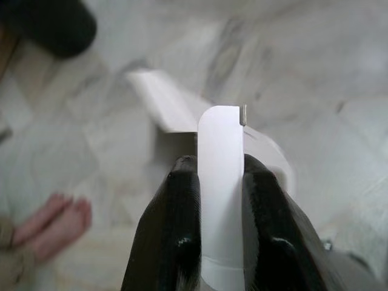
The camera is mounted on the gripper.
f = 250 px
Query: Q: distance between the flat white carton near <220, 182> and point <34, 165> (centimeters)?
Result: I get 101.9 cm.
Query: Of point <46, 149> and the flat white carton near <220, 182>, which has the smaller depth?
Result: I'd say the flat white carton near <220, 182>.
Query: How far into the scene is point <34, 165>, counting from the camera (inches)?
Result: Somewhere near 35.5 in.
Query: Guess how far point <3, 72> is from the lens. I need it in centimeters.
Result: Approximately 100.2 cm.
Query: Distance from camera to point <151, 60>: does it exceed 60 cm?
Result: Yes.
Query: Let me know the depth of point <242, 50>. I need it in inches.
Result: Maybe 32.9 in.
